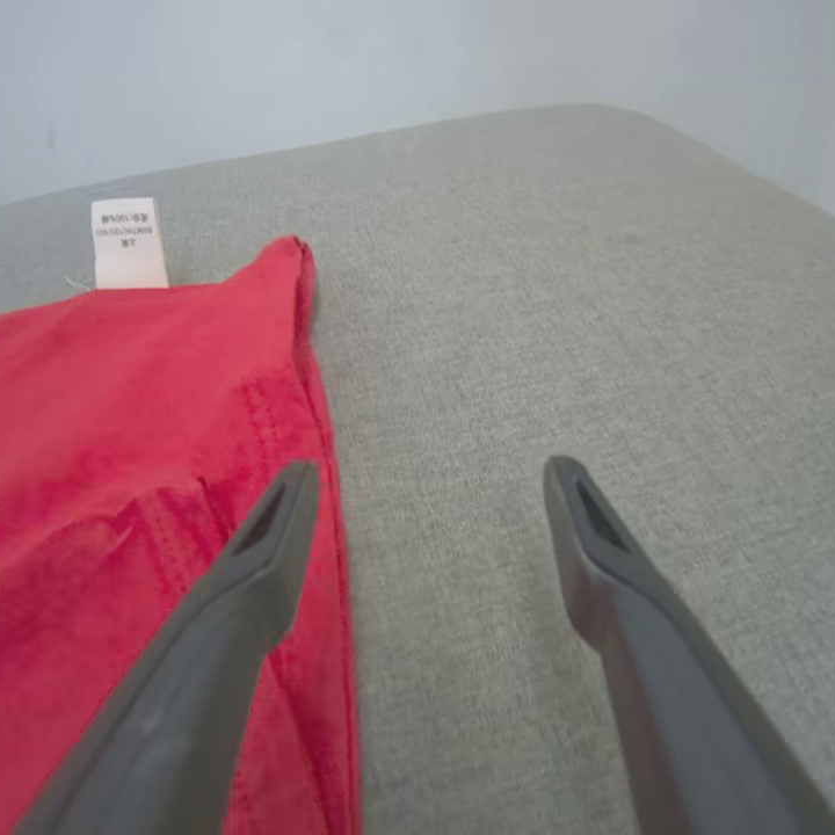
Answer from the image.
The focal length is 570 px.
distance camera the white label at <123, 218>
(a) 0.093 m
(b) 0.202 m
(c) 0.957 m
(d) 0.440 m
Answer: (b)
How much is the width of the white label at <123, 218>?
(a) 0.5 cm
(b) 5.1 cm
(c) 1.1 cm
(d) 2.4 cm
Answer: (d)
